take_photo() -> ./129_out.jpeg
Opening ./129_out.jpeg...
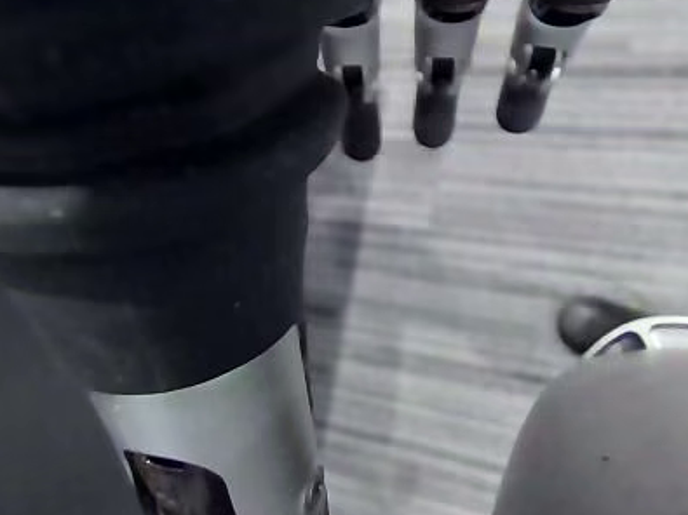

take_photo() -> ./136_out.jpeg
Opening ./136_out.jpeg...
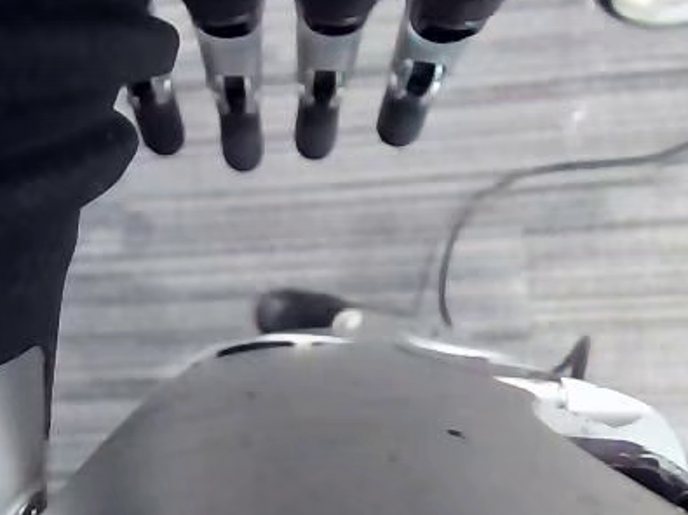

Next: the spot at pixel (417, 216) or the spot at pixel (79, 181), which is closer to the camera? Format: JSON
{"estimate": "spot at pixel (79, 181)"}
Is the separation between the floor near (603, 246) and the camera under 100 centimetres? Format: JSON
{"estimate": true}
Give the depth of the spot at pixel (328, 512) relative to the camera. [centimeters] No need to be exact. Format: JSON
{"estimate_cm": 7}
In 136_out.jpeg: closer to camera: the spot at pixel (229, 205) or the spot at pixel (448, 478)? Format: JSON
{"estimate": "spot at pixel (448, 478)"}
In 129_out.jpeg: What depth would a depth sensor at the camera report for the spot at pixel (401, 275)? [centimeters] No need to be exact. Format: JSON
{"estimate_cm": 66}
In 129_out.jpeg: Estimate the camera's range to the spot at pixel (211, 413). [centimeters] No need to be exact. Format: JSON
{"estimate_cm": 8}
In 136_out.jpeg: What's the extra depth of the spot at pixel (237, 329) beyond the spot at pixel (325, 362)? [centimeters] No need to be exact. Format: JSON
{"estimate_cm": 50}
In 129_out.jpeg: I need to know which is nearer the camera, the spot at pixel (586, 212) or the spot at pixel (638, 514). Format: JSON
{"estimate": "spot at pixel (638, 514)"}
